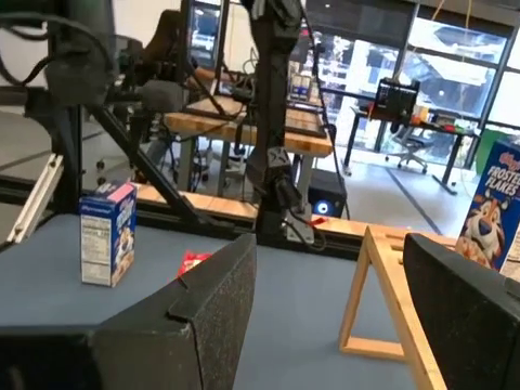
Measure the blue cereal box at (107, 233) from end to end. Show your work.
Actual span ≈ 13.3 cm
Edges: (107, 183), (107, 285)
Span in the image = 285 - 183 = 102 px
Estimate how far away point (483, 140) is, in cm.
454.2
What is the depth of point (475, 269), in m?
0.08
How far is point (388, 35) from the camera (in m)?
4.19
